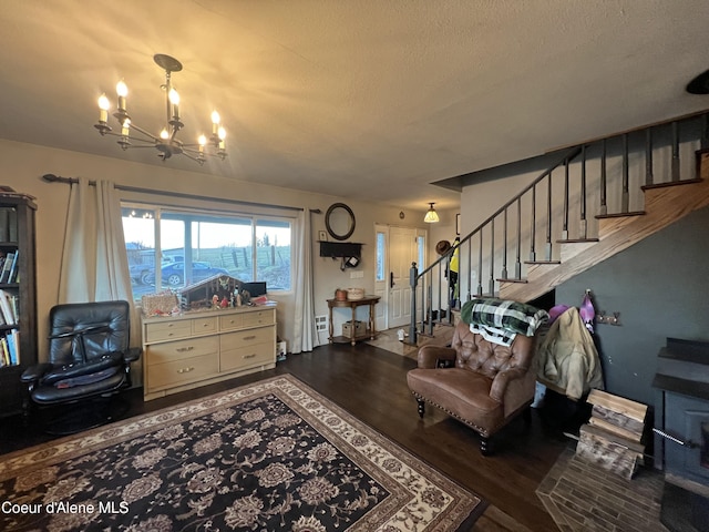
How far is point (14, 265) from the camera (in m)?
2.500
